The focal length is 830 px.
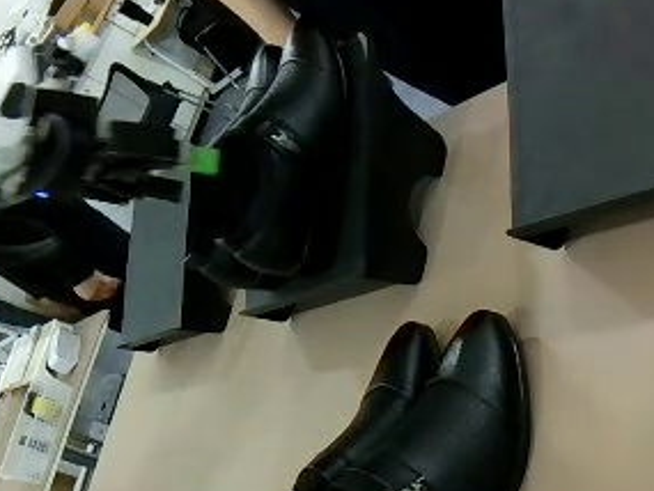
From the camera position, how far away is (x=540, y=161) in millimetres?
553

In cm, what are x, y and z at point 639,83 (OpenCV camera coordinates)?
(19.3, -10.2, 48.8)

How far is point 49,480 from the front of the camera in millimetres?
1963

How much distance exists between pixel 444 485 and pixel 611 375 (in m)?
0.129

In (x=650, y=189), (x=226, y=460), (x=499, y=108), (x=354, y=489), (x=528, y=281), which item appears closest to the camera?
(x=650, y=189)

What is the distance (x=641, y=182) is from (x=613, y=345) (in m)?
0.113

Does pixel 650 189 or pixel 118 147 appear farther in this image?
pixel 118 147

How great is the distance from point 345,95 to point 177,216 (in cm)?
38.9

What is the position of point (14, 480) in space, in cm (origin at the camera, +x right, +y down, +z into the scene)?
(-85.6, 64.0, 211.7)

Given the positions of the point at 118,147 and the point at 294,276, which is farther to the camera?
the point at 294,276

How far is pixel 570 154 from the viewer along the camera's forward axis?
52.9cm

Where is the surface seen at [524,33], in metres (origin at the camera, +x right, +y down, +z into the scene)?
(0.144, -0.155, 0.583)

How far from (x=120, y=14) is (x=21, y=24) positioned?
1.294 m

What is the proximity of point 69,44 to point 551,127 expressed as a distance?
15.027 feet

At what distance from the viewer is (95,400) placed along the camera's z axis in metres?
2.187

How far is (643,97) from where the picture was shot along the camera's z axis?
484 millimetres

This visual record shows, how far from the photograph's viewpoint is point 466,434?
534 mm

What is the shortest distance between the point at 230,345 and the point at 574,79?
1.994 feet

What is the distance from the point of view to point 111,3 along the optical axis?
4.622 metres

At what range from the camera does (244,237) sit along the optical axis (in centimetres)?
72.5

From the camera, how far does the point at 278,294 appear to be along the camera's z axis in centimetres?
81.5

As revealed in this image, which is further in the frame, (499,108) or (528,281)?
(499,108)

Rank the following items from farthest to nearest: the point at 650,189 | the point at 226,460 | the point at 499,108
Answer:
the point at 226,460, the point at 499,108, the point at 650,189
